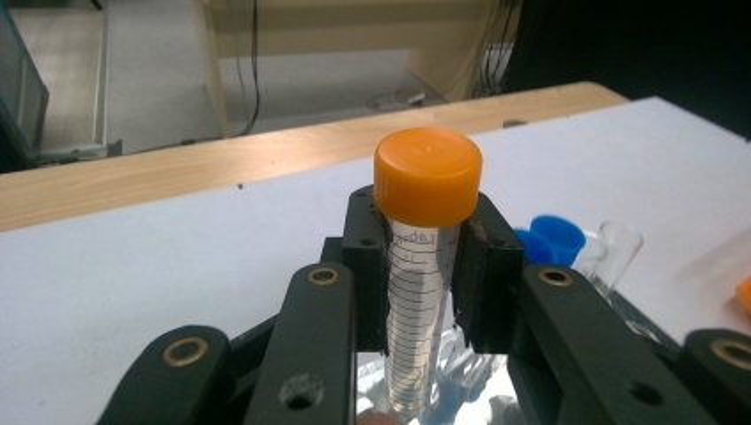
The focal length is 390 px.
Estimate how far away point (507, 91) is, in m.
1.48
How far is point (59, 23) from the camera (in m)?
2.32
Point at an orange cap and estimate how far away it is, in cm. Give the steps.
Position in the image: (429, 158)
Endpoints: (374, 177), (479, 177)
Size in pixels = 479 - 374 = 105 px
Physical size ≈ 2.4 cm
Depth = focal length · physical size / size in pixels = 390 · 2.4 / 105 = 8.9 cm
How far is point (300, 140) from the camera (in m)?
0.41
